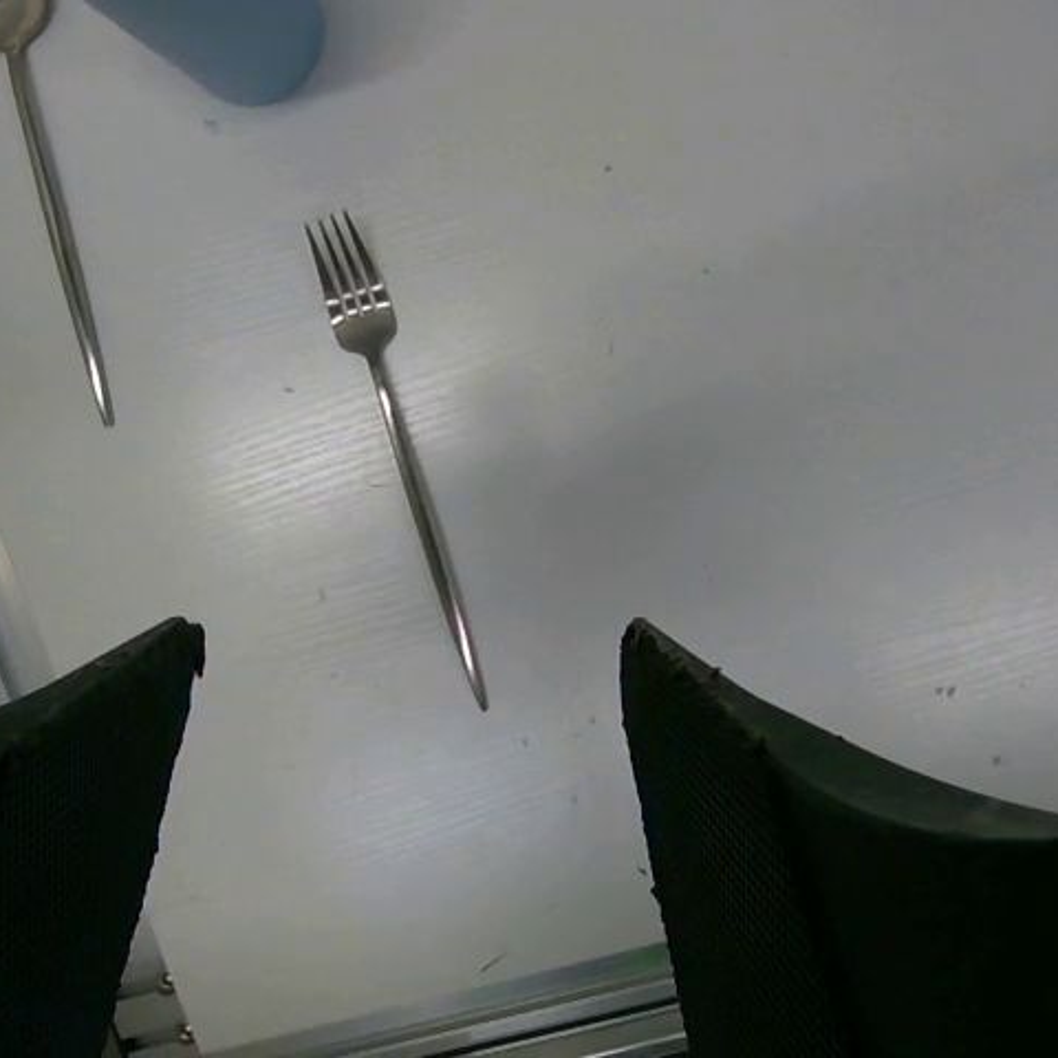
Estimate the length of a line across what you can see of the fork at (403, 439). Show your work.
Actual size ≈ 21.3 cm
Endpoints: (329, 218), (484, 682)
Size in the image = √((484 − 329)² + (682 − 218)²) = 489 px
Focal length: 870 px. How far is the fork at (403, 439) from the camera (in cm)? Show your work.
Depth = focal length × actual size / size in the image = 870 × 21.3 / 489 = 37.9 cm
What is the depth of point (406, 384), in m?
0.376
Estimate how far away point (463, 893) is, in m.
0.408
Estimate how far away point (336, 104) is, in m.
0.360
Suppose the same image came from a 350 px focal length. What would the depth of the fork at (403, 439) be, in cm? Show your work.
Depth = focal length × actual size / size in the image = 350 × 21.3 / 489 = 15.2 cm
